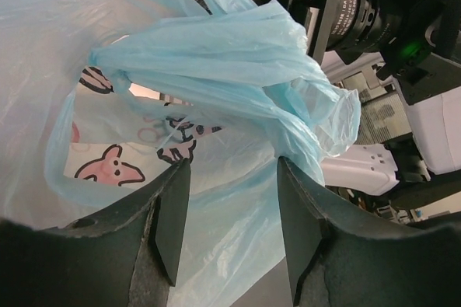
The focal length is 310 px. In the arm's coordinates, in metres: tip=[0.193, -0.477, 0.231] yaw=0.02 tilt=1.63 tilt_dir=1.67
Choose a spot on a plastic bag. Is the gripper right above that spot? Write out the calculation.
Plastic bag: pixel (236, 62)
Where the gripper would land: (231, 164)
Gap right in the image: about -0.040 m
Gap up in the image: about 0.011 m
Image right, in the arm's axes = (cos(yaw), sin(yaw)) = (cos(0.02), sin(0.02)) = (1.000, 0.020)
Image up, in the arm's axes = (-sin(yaw), cos(yaw)) = (-0.020, 1.000)
Move = gap right * image right + gap up * image up = -0.040 * (1.000, 0.020) + 0.011 * (-0.020, 1.000) = (-0.040, 0.010) m
Goal = tip + move = (0.193, -0.477) + (-0.040, 0.010) = (0.153, -0.467) m
Distance to move = sqrt((-0.040)^2 + 0.010^2) = 0.041 m
Lined up (within 0.02 m)? 0.041 >= 0.02, so no
